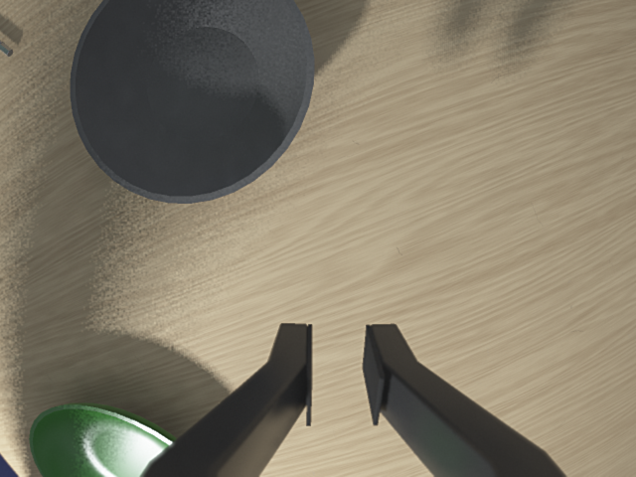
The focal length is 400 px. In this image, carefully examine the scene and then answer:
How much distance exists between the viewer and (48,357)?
0.705ft

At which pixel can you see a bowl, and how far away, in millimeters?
(191,92), 175 millimeters

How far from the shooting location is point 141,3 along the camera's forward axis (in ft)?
0.48

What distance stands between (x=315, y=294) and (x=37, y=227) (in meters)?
0.17

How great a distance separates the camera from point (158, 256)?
0.653 ft

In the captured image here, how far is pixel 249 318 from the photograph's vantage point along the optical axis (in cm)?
20.8

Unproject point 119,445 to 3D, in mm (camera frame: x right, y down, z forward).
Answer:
(-136, 144, 228)

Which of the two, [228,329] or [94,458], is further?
[94,458]

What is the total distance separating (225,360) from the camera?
0.21 m

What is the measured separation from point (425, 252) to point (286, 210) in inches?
2.91

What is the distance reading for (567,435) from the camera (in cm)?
24.0

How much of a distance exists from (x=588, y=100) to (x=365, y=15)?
0.13 meters

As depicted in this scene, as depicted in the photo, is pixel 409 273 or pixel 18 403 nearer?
pixel 409 273

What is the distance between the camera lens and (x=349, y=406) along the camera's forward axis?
0.22m

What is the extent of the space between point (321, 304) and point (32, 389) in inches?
8.60

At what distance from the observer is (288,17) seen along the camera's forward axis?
0.474ft

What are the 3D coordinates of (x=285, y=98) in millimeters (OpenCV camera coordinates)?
(-14, -60, 164)

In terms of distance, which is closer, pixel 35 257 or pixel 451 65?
pixel 451 65
